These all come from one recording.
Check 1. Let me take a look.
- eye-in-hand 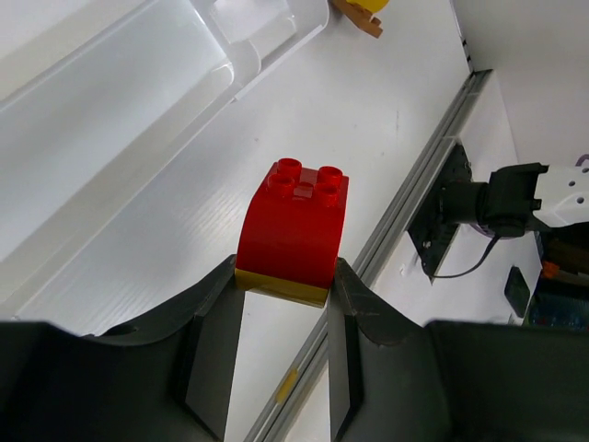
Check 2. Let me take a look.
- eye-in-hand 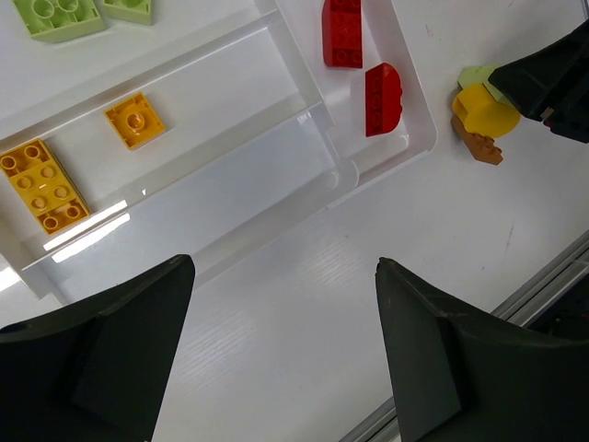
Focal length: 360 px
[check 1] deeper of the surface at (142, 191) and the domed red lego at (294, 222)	The surface at (142, 191)
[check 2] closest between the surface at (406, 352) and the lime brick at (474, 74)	The surface at (406, 352)
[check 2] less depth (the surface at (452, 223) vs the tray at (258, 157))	The tray at (258, 157)
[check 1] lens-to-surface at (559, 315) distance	384 centimetres
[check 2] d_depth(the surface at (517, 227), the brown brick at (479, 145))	8 centimetres
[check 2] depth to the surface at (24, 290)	28 centimetres
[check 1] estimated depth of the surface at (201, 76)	28 centimetres
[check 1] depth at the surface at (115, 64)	24 centimetres
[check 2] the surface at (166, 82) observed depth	29 centimetres
